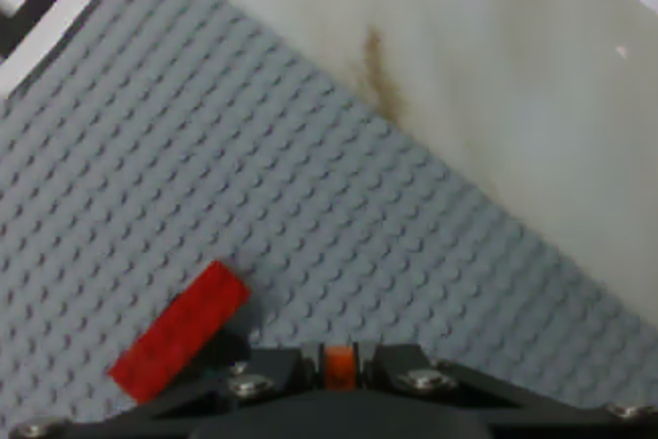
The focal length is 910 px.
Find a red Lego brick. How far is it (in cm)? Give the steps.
Position in the image: (197, 314)
Edge pixels: (126, 390), (234, 275)
Span in the image = √((234 − 126)² + (390 − 275)²) = 158 px
True span ≈ 4.9 cm
Distance = focal length × true span ÷ span in the image = 910 × 4.9 ÷ 158 = 28.2 cm
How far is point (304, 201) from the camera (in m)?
0.302
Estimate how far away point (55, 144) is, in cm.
29.4
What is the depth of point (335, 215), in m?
0.302
